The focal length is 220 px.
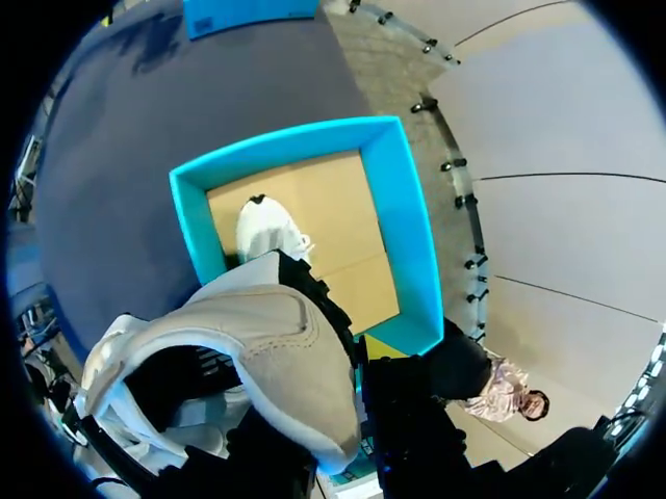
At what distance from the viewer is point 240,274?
0.119 meters

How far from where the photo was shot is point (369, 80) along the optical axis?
1.128 metres

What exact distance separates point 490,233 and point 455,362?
1.055m

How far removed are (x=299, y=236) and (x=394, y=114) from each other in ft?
4.483

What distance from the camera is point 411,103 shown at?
4.149 ft

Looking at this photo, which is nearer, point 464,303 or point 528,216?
point 528,216

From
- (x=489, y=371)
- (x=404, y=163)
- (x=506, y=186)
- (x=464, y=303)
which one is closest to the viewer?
(x=404, y=163)

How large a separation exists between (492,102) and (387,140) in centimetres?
126.2

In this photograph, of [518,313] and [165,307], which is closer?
[165,307]

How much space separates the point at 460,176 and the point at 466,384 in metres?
1.484

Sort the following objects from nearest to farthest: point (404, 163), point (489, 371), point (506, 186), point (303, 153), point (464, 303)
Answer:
point (404, 163) → point (303, 153) → point (489, 371) → point (506, 186) → point (464, 303)

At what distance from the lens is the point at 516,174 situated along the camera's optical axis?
1.024 m

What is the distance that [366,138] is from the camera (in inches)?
12.78

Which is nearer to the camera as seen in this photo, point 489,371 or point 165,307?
point 165,307

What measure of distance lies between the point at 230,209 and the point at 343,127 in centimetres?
22.0

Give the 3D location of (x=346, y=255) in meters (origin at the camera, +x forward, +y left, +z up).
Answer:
(0.403, 0.004, 0.001)

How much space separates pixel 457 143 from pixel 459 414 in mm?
2505

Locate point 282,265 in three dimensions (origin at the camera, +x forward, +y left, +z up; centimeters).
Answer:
(12.5, 3.8, -0.6)

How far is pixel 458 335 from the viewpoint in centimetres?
96.5

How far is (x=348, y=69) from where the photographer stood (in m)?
0.351

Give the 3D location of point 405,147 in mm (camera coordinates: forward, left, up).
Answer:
(267, -78, 149)

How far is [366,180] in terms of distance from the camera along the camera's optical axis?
1.296 feet

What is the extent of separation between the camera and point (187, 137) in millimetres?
268
